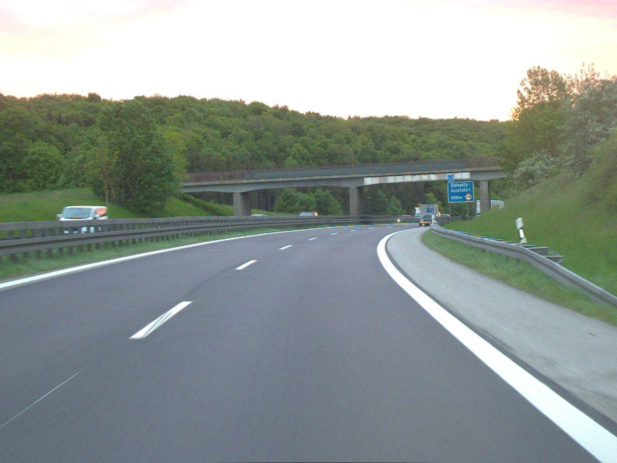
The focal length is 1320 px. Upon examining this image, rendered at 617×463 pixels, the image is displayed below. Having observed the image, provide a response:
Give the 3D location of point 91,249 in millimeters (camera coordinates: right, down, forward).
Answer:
(-6508, 530, 39593)

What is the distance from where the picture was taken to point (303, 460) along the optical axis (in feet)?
26.7

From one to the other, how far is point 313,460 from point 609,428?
2.42 meters

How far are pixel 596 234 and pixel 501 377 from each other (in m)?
28.4

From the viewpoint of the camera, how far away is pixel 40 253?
3302cm

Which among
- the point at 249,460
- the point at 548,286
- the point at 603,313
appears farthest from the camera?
the point at 548,286

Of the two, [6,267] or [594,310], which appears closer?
[594,310]

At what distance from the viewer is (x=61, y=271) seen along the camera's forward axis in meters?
29.8

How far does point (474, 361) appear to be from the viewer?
13381mm

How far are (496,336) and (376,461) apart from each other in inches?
316

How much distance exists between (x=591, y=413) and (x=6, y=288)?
15.9 meters

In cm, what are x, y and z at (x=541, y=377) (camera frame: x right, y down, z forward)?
(213, 133, 1209)

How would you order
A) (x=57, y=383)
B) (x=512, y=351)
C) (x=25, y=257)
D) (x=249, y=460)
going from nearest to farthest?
(x=249, y=460), (x=57, y=383), (x=512, y=351), (x=25, y=257)

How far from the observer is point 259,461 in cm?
792

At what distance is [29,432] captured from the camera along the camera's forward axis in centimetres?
899

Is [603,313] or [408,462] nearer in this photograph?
[408,462]

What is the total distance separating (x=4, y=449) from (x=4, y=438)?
1.27 ft

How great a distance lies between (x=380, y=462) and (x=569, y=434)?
1.72 meters

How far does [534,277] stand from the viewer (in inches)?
1038

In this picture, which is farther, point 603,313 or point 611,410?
point 603,313

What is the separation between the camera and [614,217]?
1748 inches

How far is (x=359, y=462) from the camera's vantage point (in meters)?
8.08

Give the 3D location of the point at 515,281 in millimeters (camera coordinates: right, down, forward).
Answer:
(4280, 1028, 27253)
